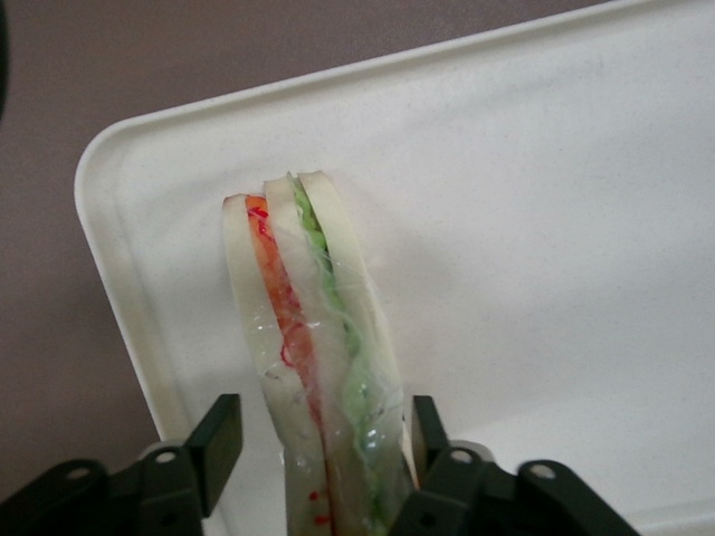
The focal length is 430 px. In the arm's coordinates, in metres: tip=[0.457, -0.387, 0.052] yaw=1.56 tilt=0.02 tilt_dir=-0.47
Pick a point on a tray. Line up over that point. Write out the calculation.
Tray: at (522, 168)
Going straight down, the gripper lands at: (328, 412)
Error right in the picture ~ 0.086 m
Error up in the picture ~ 0.092 m
Picture right, in the arm's axes = (cos(yaw), sin(yaw)) = (cos(1.56), sin(1.56)) = (0.011, 1.000)
Picture up, in the arm's axes = (-sin(yaw), cos(yaw)) = (-1.000, 0.011)
Move = error right * picture right + error up * picture up = 0.086 * (0.011, 1.000) + 0.092 * (-1.000, 0.011) = (-0.091, 0.087) m
Target = tip + move = (0.457, -0.387) + (-0.091, 0.087) = (0.366, -0.300) m
Distance to move = sqrt((-0.091)**2 + 0.087**2) = 0.126 m
Lined up before the move (within 0.02 m)? 0.126 >= 0.02, so no
